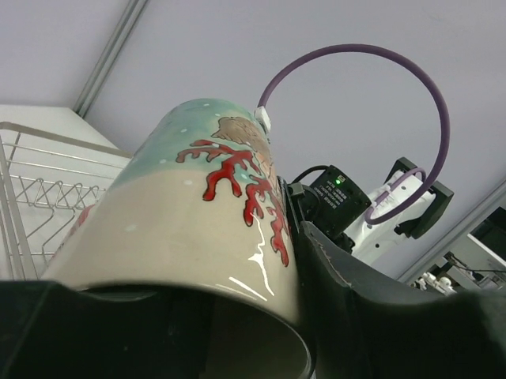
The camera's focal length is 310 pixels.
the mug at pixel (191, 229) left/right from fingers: 0.018 m to the left
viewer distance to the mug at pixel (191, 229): 0.082 m
